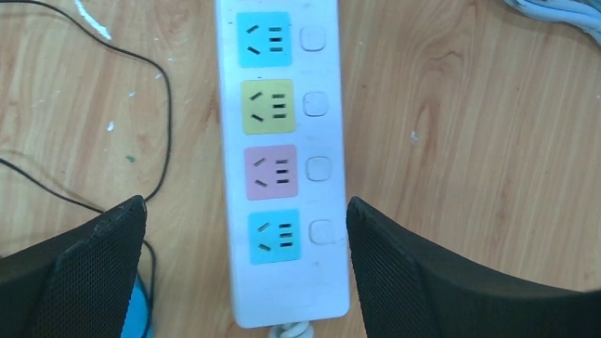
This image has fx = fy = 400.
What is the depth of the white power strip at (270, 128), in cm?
26.0
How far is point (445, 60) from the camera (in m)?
0.301
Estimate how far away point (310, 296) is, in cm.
26.5
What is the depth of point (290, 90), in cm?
25.5
